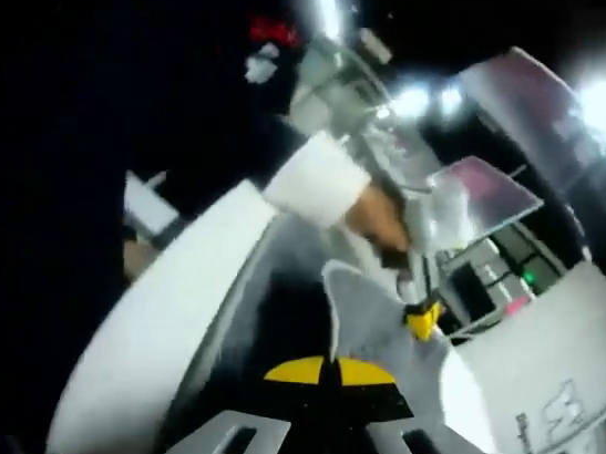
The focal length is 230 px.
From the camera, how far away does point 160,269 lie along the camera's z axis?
0.375ft

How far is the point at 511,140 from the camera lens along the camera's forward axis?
1.209ft

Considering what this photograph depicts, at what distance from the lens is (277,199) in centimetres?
24.8

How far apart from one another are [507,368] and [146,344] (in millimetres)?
2826

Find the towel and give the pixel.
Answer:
(369, 312)

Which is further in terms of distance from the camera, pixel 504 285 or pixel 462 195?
pixel 504 285

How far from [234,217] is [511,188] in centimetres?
55.6

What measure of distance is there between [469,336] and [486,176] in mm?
2440

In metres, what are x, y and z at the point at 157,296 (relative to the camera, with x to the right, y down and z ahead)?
(-0.078, 0.034, 0.104)

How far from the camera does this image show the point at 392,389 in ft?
0.230

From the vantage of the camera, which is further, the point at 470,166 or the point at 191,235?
the point at 470,166

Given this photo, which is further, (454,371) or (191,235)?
(454,371)

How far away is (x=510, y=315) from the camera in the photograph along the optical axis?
5.505 ft

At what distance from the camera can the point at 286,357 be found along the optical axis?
5.12 inches

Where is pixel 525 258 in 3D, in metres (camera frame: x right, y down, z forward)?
(3.386, 0.379, 2.359)

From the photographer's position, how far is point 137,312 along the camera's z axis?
89 mm

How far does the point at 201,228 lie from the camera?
0.516 ft

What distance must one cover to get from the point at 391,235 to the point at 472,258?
413.4cm
